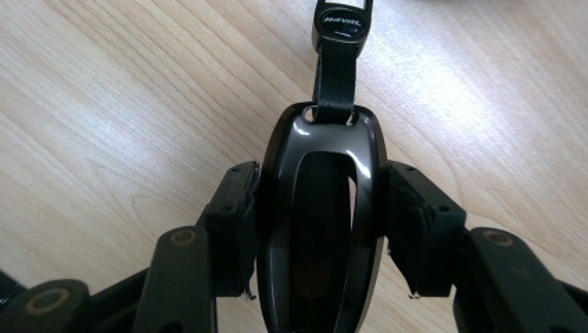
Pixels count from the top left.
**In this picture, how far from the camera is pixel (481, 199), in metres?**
0.165 m.

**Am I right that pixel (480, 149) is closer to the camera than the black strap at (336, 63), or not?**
No.

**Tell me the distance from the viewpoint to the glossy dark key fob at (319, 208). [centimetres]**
8.6 cm.

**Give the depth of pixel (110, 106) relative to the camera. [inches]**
6.4 in.

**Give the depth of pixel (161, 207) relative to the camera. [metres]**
0.176 m.

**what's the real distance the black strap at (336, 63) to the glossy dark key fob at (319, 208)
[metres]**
0.042 m.

